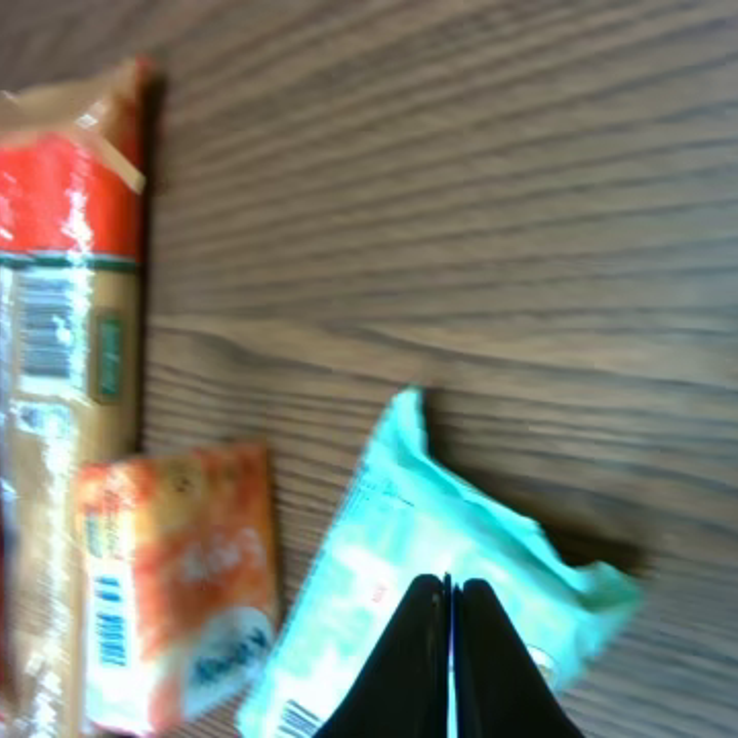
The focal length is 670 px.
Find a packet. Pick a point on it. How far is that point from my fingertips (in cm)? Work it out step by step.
Where the fingertips would meet: at (456, 610), depth ≈ 9.5 cm
Packet: at (173, 521), depth ≈ 18.2 cm
Forward = object depth − fingertip depth = 18.2 − 9.5 = 8.7 cm
Right of the fingertips ≈ -7.8 cm
Down from the fingertips ≈ 0.8 cm
Straight-line distance = √(forward² + right² + down²) = √(8.7² + (-7.8)² + 0.8²) = 11.7 cm
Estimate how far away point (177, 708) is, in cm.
17.9
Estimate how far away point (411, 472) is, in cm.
16.6
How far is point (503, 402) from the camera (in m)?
0.178
